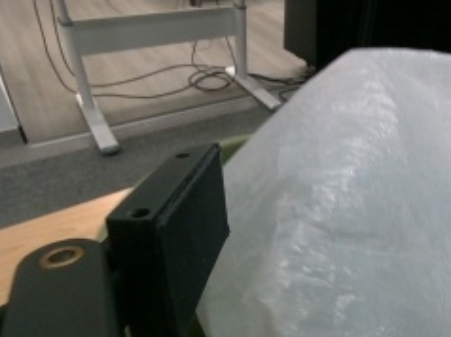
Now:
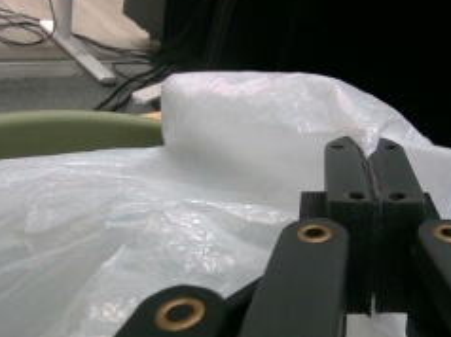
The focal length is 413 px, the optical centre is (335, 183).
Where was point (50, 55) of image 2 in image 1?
[234, 95]
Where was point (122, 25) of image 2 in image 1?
[284, 58]
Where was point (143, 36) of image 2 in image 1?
[301, 65]
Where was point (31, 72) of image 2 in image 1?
[223, 111]
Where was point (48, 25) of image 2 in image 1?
[231, 70]
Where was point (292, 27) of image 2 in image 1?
[430, 28]
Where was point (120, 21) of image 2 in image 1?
[282, 55]
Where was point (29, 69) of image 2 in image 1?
[221, 108]
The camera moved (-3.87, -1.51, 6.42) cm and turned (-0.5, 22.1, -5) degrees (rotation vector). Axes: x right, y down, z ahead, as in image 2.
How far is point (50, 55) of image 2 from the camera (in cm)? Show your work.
In image 1: (234, 95)
Lens distortion: small
Corrected for the turn = (234, 95) rotated by (0.5, -22.1, 5) degrees = (47, 56)
Disparity in x = 47 - 50 = -3 px, too small to triangulate
Depth ~ 165.0 cm
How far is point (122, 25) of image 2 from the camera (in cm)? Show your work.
In image 1: (284, 58)
Lens distortion: small
Corrected for the turn = (284, 58) rotated by (0.5, -22.1, 5) degrees = (118, 25)
Disparity in x = 118 - 122 = -4 px, too small to triangulate
Depth ~ 211.0 cm
